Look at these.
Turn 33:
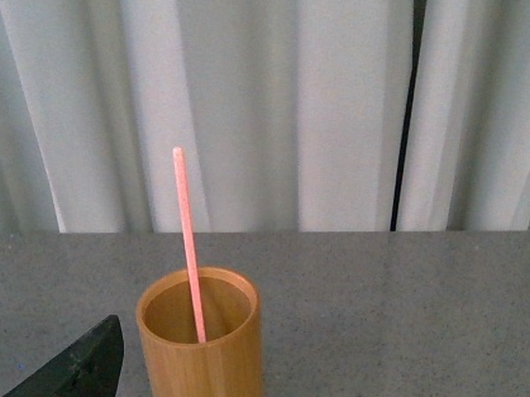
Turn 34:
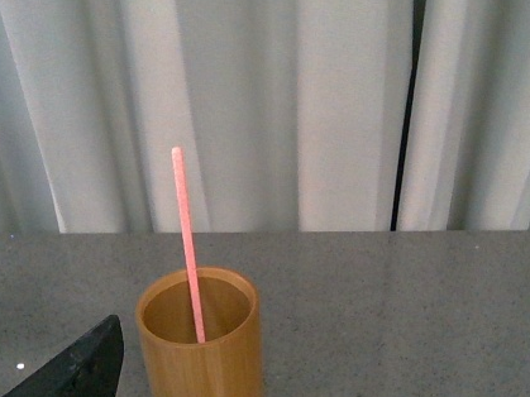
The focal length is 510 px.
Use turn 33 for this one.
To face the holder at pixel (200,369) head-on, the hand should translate 5.6 cm left and 16.6 cm down.
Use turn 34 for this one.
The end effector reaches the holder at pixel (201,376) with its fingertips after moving 5.6 cm left, 17.1 cm down and 14.4 cm forward.
